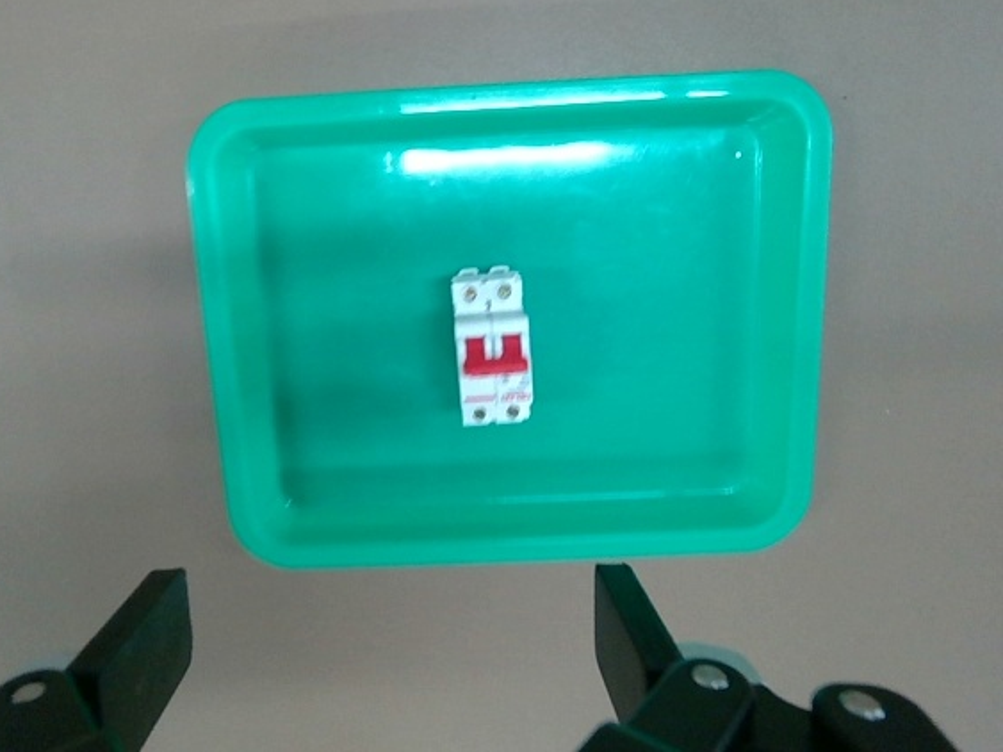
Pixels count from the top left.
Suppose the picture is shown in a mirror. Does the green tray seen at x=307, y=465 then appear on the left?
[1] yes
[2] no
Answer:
2
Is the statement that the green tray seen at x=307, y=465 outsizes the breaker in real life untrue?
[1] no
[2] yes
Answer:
1
